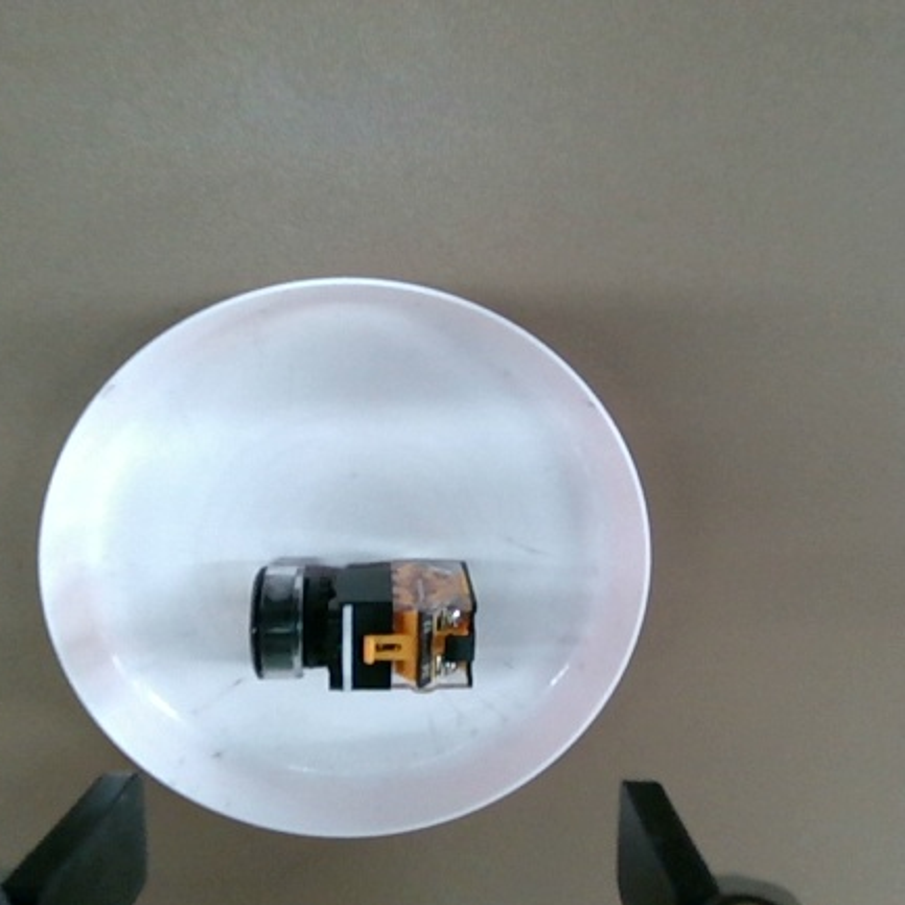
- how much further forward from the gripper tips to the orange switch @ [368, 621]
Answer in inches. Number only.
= 2.9
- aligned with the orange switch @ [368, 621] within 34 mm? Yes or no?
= Yes.
